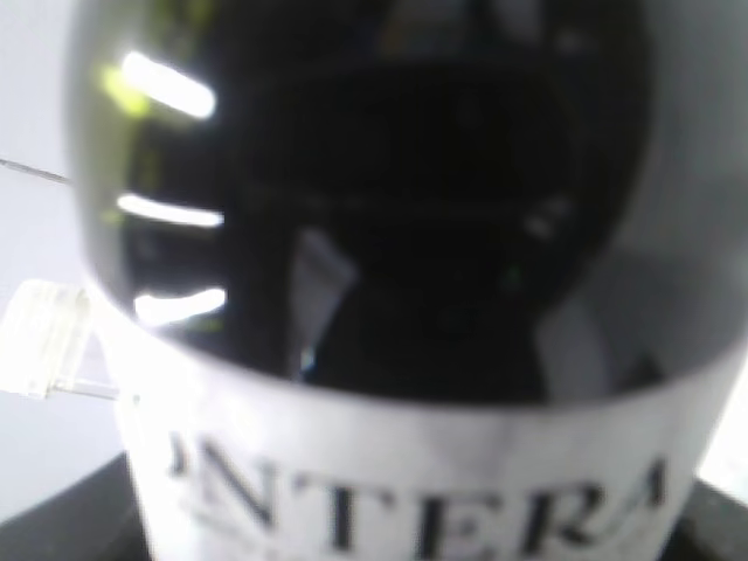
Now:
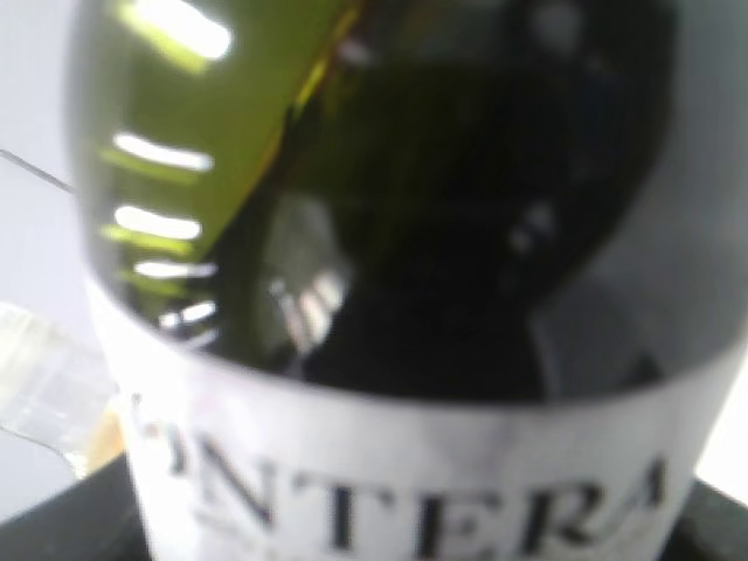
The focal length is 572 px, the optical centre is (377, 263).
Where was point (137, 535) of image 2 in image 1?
on the gripper
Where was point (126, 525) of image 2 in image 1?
on the gripper
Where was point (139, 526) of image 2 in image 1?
on the gripper
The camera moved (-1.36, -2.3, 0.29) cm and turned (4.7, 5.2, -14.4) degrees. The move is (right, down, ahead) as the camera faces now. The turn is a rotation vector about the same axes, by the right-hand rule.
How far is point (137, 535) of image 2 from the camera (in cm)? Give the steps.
In image 1: it moves with the camera, so can't triangulate
Depth ≈ 6.9 cm
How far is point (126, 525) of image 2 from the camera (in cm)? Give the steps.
In image 1: it moves with the camera, so can't triangulate
Depth ≈ 6.9 cm
